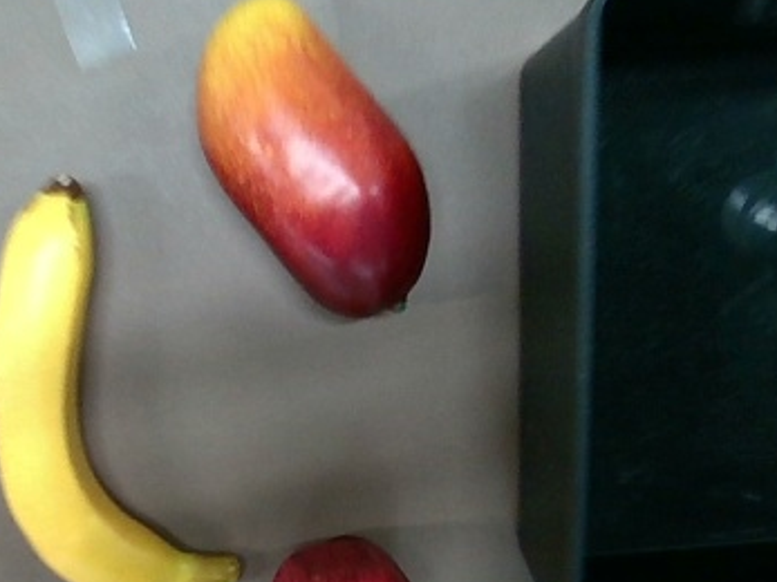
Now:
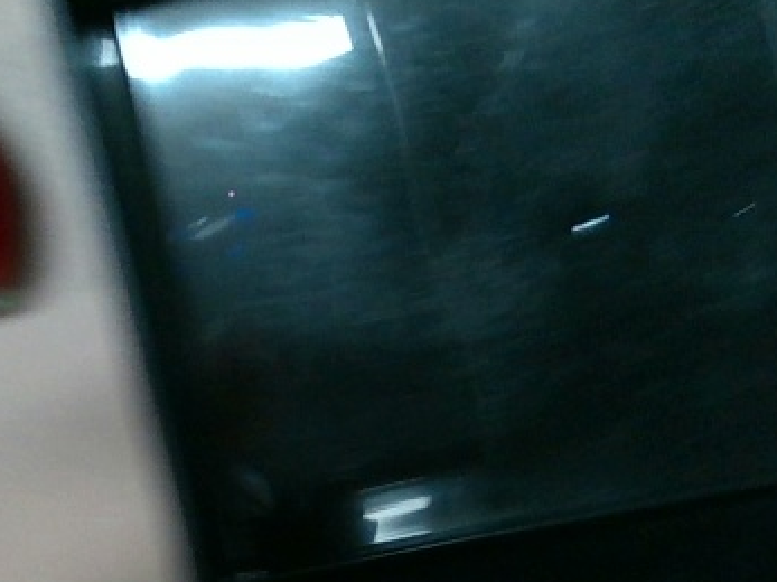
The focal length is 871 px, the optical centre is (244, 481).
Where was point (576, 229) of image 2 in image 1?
out of view
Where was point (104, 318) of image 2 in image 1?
[451, 328]
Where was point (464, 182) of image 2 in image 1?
out of view
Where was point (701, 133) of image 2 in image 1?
out of view
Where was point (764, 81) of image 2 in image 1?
out of view
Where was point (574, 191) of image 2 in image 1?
out of view
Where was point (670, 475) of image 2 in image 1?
out of view
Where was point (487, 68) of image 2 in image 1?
out of view
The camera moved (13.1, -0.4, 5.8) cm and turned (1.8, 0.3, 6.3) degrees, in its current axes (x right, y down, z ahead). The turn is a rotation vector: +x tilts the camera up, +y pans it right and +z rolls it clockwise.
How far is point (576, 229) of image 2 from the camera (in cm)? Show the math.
Same point in image 1: out of view, so can't triangulate
Estimated depth ≈ 31.1 cm
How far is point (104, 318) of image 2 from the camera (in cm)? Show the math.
Same point in image 1: (451, 328)
Lens distortion: small
Without the rotation = (451, 328) rotated by (-1.8, -0.3, -6.3) degrees = (429, 335)
Disparity in x = 429 - 104 = 325 px
Pixels from centre = 429 - 244 = 185 px
Depth = (focal length · move right - pixels from centre · move ahead) / disparity = (871 · 13.1 - 185 · 5.8) / 325 = (11410.1 - 1073) / 325 = 10337.1 / 325 = 31.8 cm
